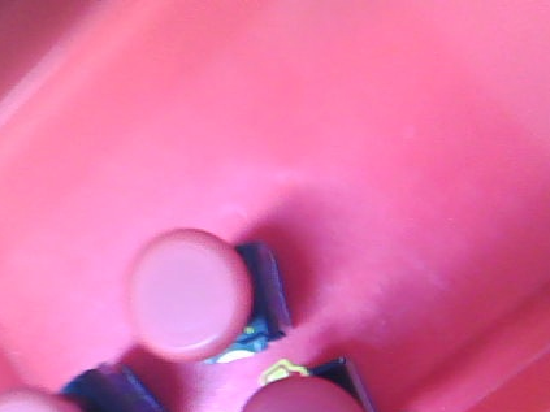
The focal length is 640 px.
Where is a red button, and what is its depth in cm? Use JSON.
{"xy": [190, 289], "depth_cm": 17.8}
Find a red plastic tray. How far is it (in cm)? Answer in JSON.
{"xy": [432, 161], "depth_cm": 23.6}
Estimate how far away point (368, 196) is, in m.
0.242
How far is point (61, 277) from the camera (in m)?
0.276
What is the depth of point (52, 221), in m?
0.277
